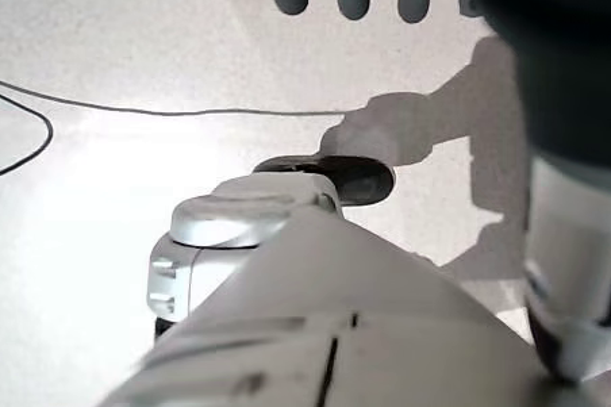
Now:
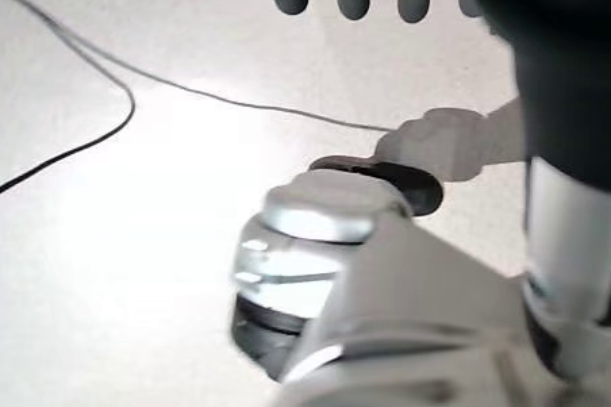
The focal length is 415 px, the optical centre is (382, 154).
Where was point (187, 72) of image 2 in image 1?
[105, 94]
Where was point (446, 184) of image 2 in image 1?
[396, 169]
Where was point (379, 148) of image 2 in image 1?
[323, 142]
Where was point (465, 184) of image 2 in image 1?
[415, 166]
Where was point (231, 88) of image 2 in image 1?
[157, 104]
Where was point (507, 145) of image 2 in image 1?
[450, 120]
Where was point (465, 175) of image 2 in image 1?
[413, 156]
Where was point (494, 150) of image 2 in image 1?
[437, 127]
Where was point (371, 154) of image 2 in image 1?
[316, 150]
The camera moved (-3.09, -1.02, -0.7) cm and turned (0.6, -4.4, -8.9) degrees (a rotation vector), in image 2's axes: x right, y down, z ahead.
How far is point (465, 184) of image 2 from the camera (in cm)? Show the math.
In image 1: (415, 166)
Lens distortion: small
Without the rotation = (415, 166) rotated by (-0.6, 4.4, 8.9) degrees = (445, 178)
Parallax in x = 445 - 465 = -20 px
Pixels from centre = 445 - 382 = 63 px
Depth = (focal length * move right - pixels from centre * move ahead) / parallax = (415 * (-3.09) - 63 * (-0.7)) / (-20) = (-1282.35 - (-44.1)) / (-20) = -1238.25 / (-20) = 61.9 cm
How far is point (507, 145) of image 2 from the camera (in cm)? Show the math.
In image 1: (450, 120)
Lens distortion: small
Without the rotation = (450, 120) rotated by (-0.6, 4.4, 8.9) degrees = (487, 137)
Parallax in x = 487 - 507 = -20 px
Pixels from centre = 487 - 382 = 105 px
Depth = (focal length * move right - pixels from centre * move ahead) / parallax = (415 * (-3.09) - 105 * (-0.7)) / (-20) = (-1282.35 - (-73.5)) / (-20) = -1208.85 / (-20) = 60.4 cm
